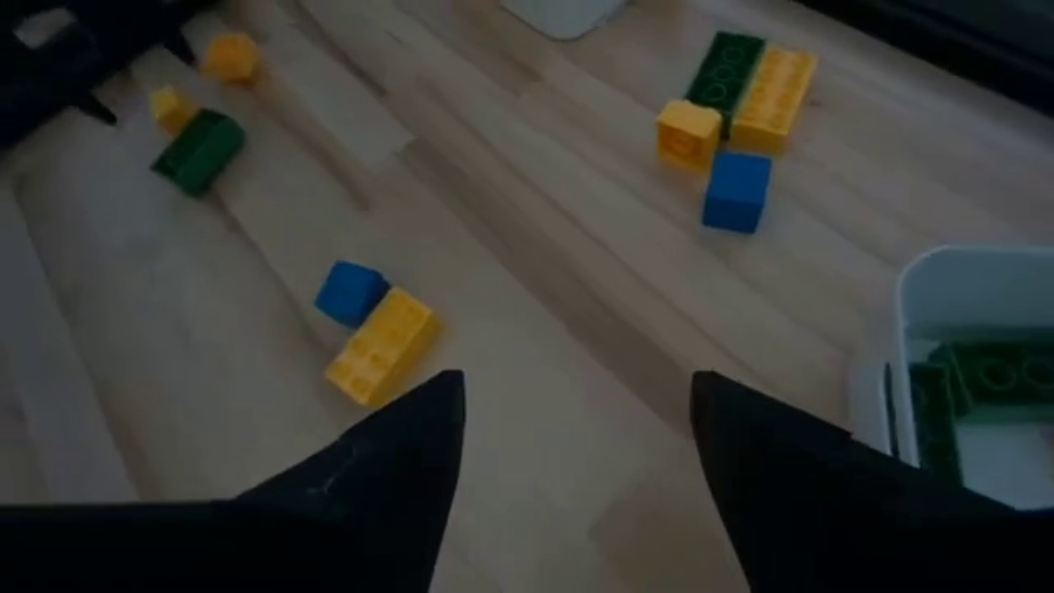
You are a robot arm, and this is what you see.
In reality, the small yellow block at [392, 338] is 1.4 inches wide.
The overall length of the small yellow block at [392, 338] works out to 2.4 inches.
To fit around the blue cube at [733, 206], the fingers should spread 1.1 inches.
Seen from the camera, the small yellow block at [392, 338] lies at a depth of 11.6 inches.
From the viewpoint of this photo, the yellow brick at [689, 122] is 11.9 inches away.
